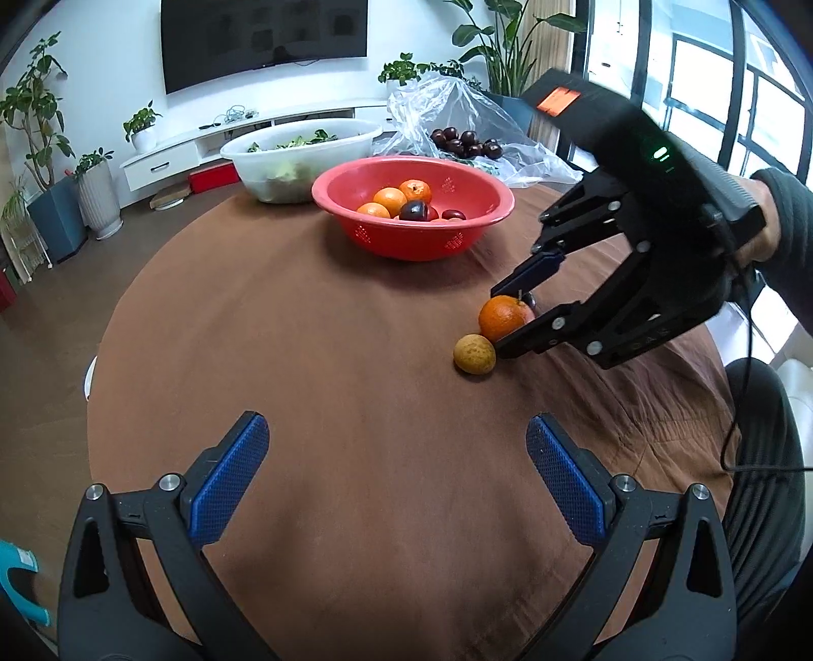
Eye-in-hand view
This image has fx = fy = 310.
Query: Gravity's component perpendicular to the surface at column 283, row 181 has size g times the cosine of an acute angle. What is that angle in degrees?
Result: around 75 deg
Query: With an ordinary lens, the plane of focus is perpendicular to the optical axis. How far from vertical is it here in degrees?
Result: around 47 deg
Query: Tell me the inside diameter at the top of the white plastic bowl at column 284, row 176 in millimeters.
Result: around 220 millimetres
